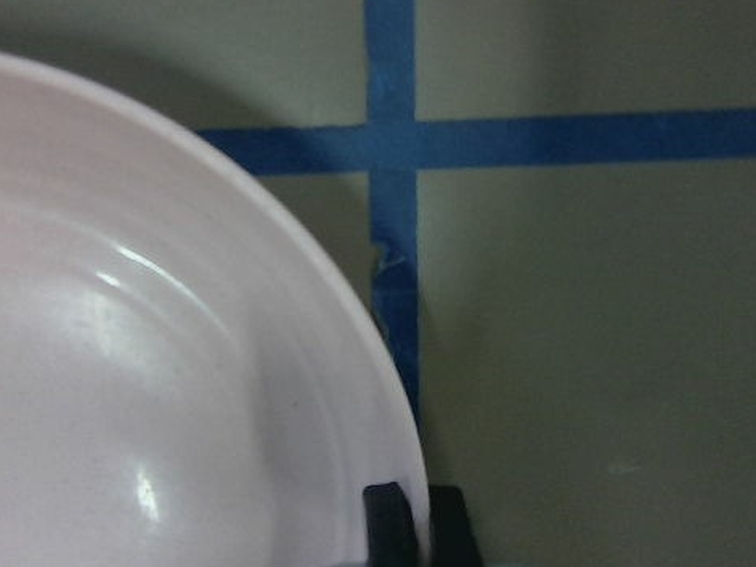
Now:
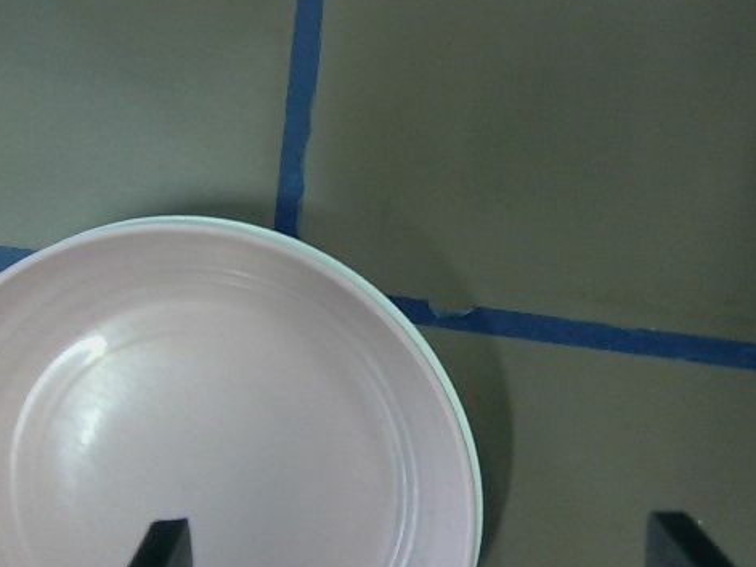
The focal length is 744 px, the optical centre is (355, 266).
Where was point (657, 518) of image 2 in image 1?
on the gripper
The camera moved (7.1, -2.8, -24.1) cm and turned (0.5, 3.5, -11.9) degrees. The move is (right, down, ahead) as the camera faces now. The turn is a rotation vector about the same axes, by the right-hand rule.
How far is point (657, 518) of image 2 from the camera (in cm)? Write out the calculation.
Match in image 1: it moves with the camera, so can't triangulate
Depth ≈ 14.0 cm
